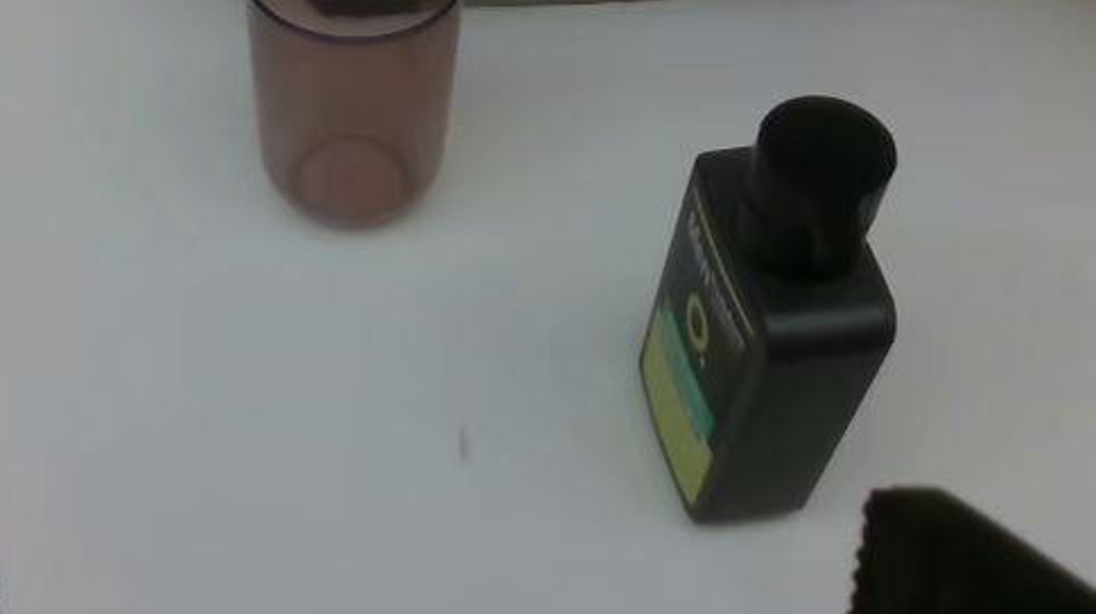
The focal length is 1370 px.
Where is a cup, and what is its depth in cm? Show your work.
Position in the image: (349, 64)
Edge pixels: (251, 63), (455, 63)
Size in pixels = 455 − 251 = 204 px
Actual size ≈ 6.4 cm
Distance = focal length × actual size / size in pixels = 1370 × 6.4 / 204 = 43.0 cm
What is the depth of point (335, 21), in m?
0.436
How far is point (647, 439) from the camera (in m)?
0.424
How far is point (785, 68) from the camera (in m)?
0.532
